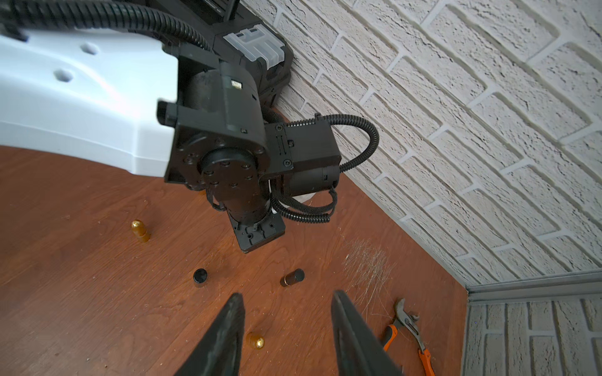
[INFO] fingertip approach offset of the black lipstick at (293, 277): 21.1 cm.
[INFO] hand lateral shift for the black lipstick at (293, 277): Left by 0.2 cm.
